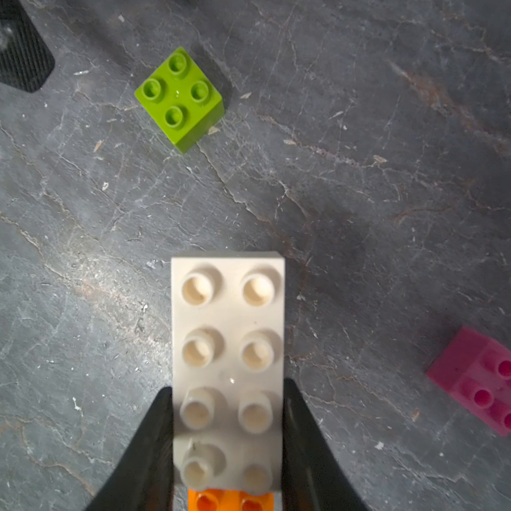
In a horizontally flipped print of this photo, which half, left or right, should you tell a friend to check for the pink square brick @ <478, 371>?
=> left
Suppose the lime green brick @ <177, 94> stays put and the pink square brick @ <478, 371> is blown away from it. Would the pink square brick @ <478, 371> drift to the right in the photo?
=> yes
Splitting the image down the middle, would the right piece hold more or less of the lime green brick @ <177, 94> than the left piece?
=> less
